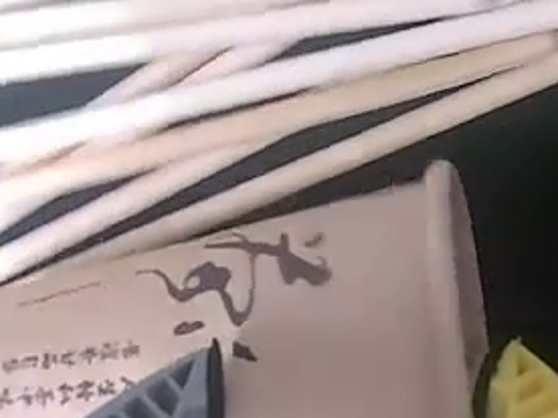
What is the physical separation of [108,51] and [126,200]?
0.029m

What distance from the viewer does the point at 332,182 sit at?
178 millimetres

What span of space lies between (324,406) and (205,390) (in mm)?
23

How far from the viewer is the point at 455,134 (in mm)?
173

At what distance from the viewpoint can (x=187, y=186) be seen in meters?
0.181

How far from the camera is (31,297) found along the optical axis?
0.582ft

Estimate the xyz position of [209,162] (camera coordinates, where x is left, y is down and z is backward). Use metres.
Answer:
(0.013, -0.009, -0.178)

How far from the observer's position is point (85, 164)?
18.2 centimetres

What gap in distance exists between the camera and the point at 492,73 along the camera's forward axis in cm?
16.9

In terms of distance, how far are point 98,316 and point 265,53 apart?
0.057 m

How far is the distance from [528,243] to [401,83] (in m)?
0.040

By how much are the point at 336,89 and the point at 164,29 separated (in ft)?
0.112

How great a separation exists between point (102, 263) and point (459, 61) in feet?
0.259

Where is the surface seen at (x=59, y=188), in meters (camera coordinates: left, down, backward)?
(0.043, -0.004, -0.184)

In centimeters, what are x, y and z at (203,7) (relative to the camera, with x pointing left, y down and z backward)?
(1.4, -3.7, -17.3)

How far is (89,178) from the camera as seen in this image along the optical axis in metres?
0.183

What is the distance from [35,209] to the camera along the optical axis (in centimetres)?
18.6

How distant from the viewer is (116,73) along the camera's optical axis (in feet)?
0.587
